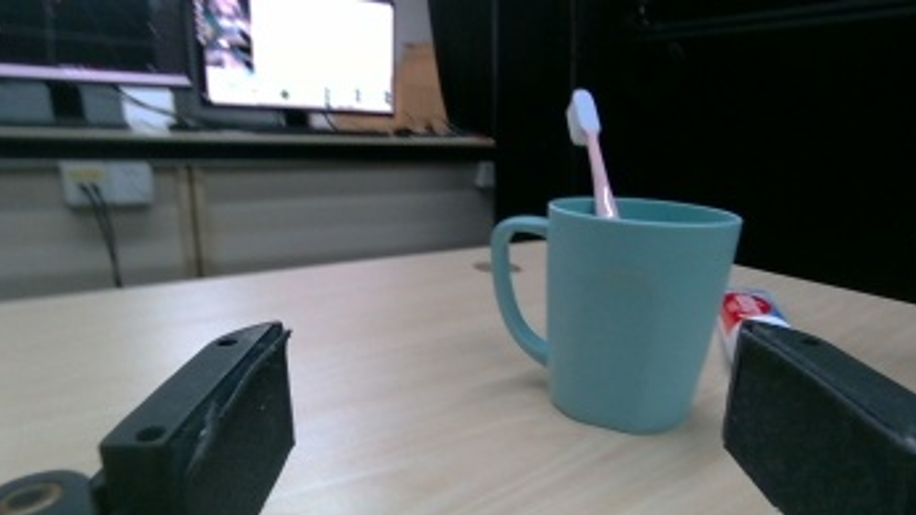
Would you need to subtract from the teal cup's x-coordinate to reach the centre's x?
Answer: yes
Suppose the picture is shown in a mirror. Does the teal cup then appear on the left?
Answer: yes
